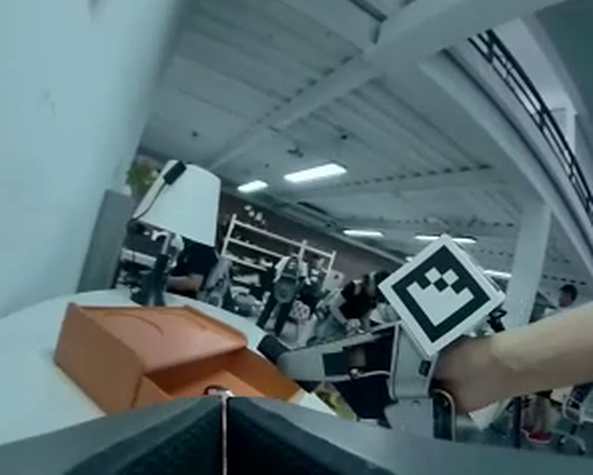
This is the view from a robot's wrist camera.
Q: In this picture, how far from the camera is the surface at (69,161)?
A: 47.1cm
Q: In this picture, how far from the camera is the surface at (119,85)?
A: 67.7cm
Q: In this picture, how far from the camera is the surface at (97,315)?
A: 30.7cm
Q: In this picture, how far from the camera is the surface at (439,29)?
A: 144.0cm
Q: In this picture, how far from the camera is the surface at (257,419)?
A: 8.7cm
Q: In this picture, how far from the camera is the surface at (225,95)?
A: 311.2cm
